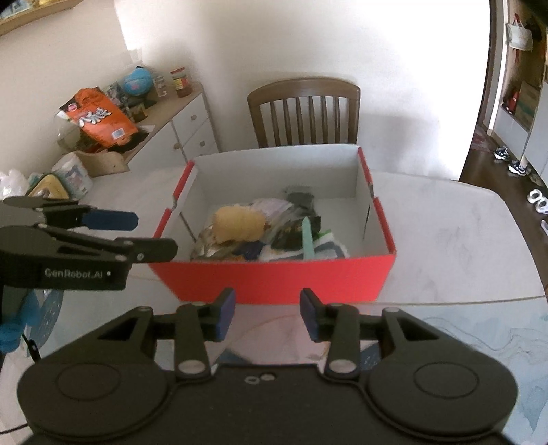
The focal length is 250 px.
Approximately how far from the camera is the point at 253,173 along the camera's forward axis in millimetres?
419

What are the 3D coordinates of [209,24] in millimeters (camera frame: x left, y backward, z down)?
(243, -767, -869)

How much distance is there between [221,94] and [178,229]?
933mm

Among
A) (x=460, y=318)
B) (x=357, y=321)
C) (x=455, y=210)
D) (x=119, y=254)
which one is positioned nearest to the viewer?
(x=357, y=321)

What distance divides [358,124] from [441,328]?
0.922 metres

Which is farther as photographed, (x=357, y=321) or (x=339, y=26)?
(x=339, y=26)

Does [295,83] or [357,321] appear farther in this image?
[295,83]

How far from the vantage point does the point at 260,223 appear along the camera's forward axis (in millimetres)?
343

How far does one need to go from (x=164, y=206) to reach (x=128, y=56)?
100.6cm

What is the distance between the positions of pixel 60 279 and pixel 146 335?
0.067 m

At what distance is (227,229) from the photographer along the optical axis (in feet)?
1.053

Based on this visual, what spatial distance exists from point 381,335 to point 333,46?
1063mm

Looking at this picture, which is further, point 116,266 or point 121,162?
point 121,162

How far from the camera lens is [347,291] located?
0.950 feet

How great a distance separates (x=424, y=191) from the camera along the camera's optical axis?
0.429 meters

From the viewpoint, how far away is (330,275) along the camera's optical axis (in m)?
0.261

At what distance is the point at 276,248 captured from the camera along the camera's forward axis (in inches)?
14.39

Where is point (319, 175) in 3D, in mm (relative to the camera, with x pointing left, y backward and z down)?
(-85, -410, -98)

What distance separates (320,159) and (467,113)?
40.23 inches

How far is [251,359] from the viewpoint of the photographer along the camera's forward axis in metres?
0.288

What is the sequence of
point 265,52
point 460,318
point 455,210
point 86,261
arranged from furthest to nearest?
point 265,52 > point 455,210 > point 460,318 > point 86,261

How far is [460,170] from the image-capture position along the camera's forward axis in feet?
3.385

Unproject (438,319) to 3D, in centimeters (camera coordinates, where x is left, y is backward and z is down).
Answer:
(-22.9, -27.4, 11.6)
